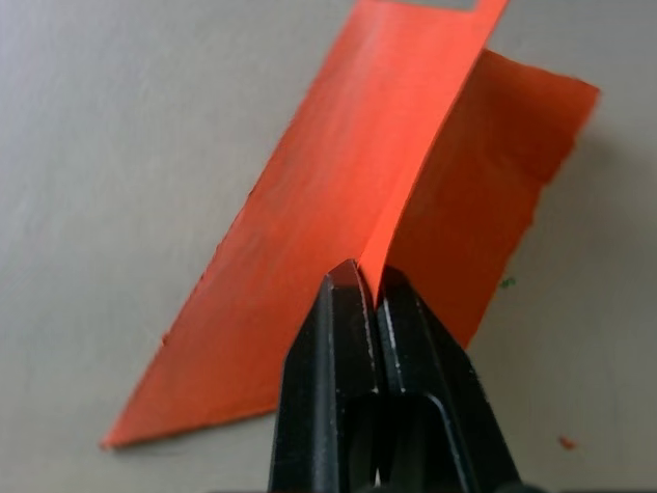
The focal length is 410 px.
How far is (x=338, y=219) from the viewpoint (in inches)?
4.53

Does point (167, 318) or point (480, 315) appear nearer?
point (480, 315)

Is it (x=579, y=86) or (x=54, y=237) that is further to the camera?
(x=54, y=237)

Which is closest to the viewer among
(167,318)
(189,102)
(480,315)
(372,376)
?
(372,376)

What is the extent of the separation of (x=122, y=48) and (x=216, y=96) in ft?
0.189

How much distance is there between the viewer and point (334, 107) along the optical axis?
5.28 inches

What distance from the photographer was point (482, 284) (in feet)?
0.349

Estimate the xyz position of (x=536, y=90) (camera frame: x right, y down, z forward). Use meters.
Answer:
(0.060, -0.045, 0.116)

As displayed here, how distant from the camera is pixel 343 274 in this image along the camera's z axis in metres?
0.081

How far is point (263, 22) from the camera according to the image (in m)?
0.161

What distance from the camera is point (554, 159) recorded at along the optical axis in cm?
11.5

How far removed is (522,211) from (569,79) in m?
0.044

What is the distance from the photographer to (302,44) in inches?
6.04

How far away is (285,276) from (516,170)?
7.2 cm

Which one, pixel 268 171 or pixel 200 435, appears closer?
pixel 200 435

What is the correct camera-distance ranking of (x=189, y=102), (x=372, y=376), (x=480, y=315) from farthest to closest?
(x=189, y=102) → (x=480, y=315) → (x=372, y=376)

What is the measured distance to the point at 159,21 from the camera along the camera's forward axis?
0.175 meters

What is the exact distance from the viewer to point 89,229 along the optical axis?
15.4 centimetres

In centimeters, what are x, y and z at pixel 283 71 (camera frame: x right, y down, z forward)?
(-1.7, -6.6, 15.3)

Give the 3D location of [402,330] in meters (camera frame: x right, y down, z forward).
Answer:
(0.012, 0.014, 0.068)

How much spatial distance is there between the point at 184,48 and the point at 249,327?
0.122m

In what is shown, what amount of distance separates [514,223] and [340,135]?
0.188 feet

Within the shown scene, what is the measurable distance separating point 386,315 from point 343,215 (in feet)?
0.160
